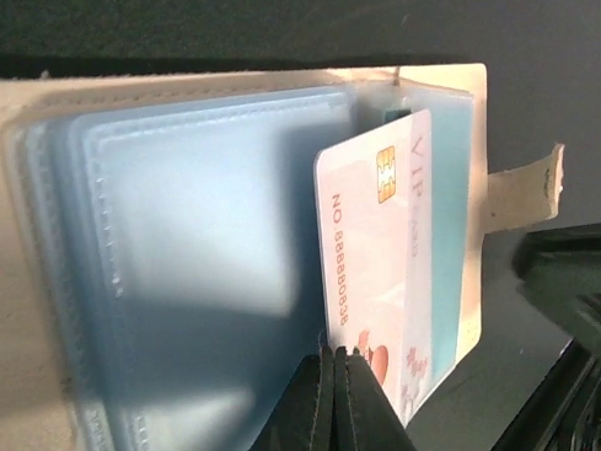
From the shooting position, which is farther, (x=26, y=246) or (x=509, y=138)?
(x=509, y=138)

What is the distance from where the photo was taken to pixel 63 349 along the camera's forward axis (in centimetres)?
7.0

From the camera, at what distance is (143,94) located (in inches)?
2.96

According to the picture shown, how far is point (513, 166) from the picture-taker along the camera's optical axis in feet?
0.657

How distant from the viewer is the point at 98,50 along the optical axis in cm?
7.1

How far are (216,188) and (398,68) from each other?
0.069 metres

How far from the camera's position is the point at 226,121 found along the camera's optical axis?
80mm

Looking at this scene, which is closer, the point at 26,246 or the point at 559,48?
the point at 26,246

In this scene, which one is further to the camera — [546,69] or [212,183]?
[546,69]

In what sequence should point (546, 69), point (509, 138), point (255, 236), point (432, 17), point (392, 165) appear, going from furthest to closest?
point (546, 69) > point (509, 138) > point (432, 17) > point (392, 165) > point (255, 236)

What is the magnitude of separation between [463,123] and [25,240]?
11.9cm

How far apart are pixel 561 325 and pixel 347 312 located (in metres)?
0.092

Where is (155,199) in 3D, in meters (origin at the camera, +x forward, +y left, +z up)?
(0.073, 0.021, 0.004)

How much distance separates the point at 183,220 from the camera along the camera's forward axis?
7.6 cm

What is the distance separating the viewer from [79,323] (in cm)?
7.0

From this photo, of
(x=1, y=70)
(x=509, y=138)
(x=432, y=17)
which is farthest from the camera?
(x=509, y=138)

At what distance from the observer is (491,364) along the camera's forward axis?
8.34 inches

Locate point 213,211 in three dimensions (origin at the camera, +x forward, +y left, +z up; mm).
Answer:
(80, 14, 2)

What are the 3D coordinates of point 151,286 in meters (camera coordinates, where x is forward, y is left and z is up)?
(0.074, 0.022, -0.009)

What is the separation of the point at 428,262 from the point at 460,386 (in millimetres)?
81

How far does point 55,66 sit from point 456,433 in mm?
187

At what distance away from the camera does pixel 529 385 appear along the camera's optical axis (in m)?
0.265

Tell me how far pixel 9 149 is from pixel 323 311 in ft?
0.220
